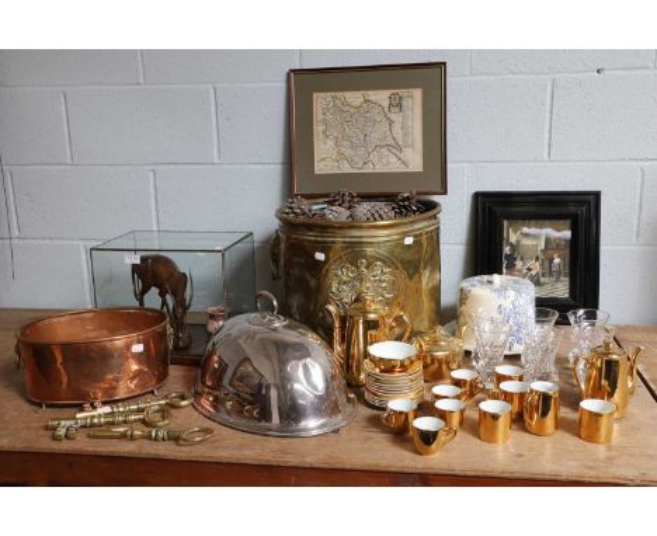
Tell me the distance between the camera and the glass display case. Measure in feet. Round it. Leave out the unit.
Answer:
9
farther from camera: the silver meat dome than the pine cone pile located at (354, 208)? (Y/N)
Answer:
N.
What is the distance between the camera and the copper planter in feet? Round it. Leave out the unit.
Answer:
8
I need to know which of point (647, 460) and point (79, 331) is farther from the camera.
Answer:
point (79, 331)
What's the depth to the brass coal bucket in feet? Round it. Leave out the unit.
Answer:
9
